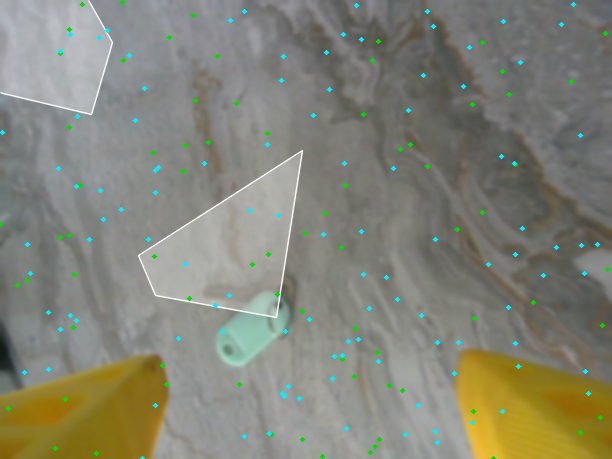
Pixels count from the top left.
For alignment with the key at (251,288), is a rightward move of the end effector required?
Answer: no
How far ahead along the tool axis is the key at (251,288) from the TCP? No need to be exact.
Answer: Around 94 millimetres forward.
